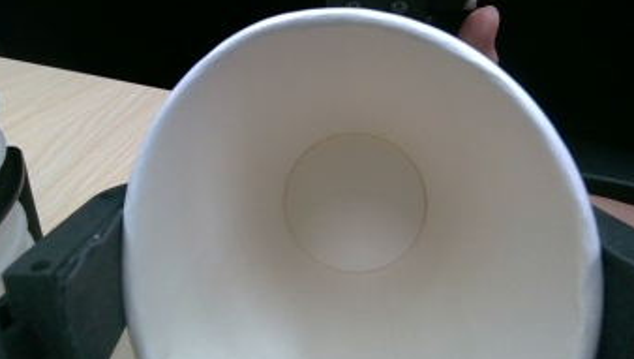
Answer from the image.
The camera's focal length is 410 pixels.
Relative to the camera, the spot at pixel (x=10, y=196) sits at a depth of 10.6 cm.
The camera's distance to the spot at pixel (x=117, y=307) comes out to 6.9 cm.
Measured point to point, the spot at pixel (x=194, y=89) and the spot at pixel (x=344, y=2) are 12.6 cm apart.
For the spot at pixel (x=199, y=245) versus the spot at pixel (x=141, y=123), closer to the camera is the spot at pixel (x=199, y=245).
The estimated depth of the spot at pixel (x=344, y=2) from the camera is 17.3 cm.
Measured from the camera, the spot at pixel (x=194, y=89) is 6.7 cm away.
